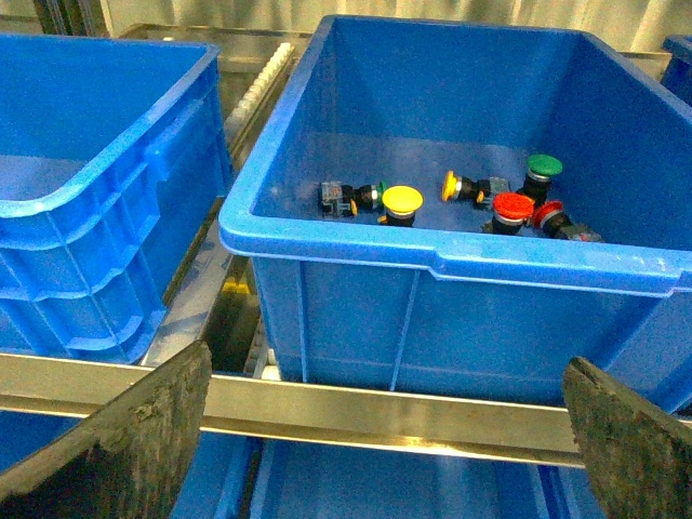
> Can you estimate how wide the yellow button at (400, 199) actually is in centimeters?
4.2
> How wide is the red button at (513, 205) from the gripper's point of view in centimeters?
4.2
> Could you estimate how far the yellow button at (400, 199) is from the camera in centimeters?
44.7
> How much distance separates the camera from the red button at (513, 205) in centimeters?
46.8
